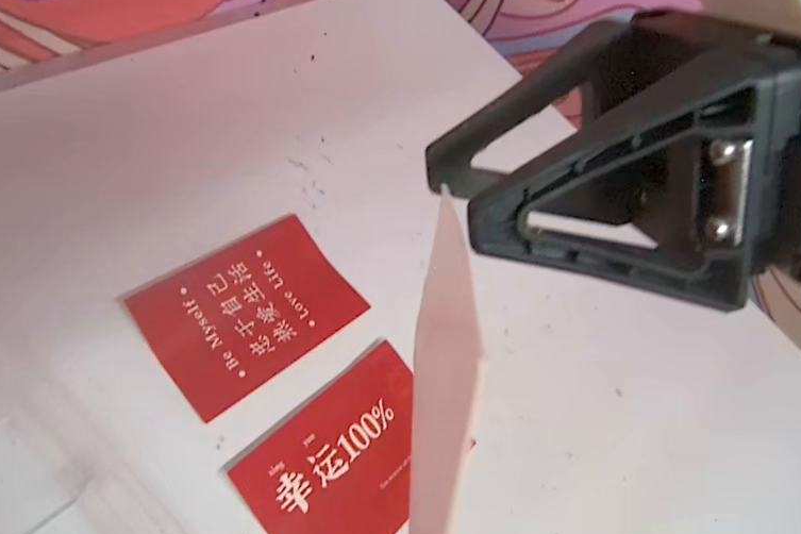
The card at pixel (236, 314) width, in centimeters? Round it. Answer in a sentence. Measured across, the card at pixel (236, 314) comes to 9 centimeters.
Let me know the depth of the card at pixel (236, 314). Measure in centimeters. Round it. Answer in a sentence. From the lens, the card at pixel (236, 314) is about 49 centimeters away.
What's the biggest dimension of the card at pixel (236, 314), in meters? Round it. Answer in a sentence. Measured end to end, the card at pixel (236, 314) is approximately 0.14 meters.
